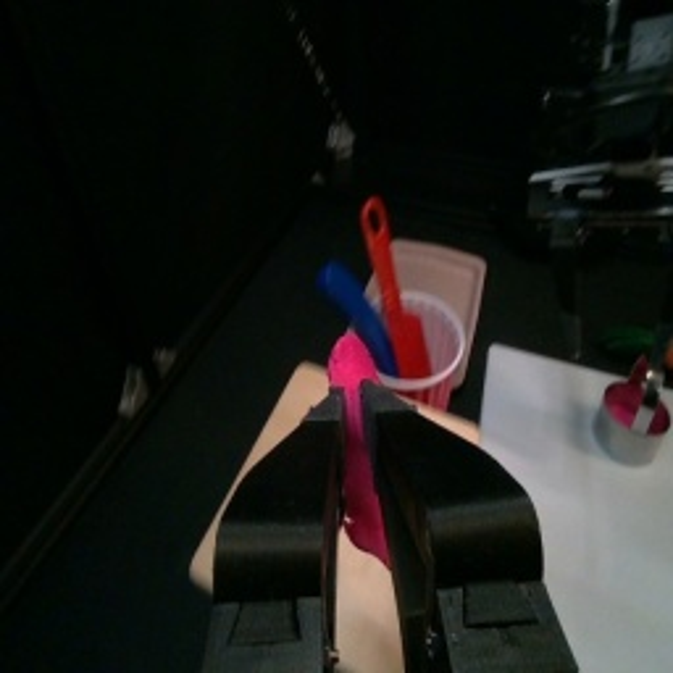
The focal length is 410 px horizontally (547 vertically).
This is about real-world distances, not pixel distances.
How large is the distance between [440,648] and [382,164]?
2.407ft

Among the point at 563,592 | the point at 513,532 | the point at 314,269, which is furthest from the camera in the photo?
the point at 314,269

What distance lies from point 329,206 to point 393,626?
1.674ft

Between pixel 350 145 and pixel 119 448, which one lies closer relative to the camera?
pixel 119 448

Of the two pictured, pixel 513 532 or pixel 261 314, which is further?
pixel 261 314

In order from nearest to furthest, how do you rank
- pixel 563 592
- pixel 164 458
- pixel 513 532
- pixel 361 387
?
pixel 513 532, pixel 361 387, pixel 563 592, pixel 164 458

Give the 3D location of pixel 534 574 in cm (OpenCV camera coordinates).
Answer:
(3.5, 3.1, 7.1)

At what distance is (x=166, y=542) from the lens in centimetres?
37.5

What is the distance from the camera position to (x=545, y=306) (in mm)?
505

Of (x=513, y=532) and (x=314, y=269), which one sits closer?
(x=513, y=532)

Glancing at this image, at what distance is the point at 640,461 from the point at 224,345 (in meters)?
0.446

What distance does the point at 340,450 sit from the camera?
11.4 centimetres

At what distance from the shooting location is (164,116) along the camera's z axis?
1.383 ft

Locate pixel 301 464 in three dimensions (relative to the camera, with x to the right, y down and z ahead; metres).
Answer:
(-0.008, 0.021, 0.091)

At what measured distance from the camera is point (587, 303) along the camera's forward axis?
0.503m

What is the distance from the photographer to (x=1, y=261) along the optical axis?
0.317 m

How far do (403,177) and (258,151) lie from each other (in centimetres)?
26.7

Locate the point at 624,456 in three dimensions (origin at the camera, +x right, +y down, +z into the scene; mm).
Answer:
(262, 81, 369)

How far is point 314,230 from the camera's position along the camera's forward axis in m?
0.650

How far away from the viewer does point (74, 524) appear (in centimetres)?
39.1

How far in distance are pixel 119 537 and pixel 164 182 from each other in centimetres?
27.1

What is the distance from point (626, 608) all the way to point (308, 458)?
13.06 inches

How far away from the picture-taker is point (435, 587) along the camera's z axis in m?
0.072
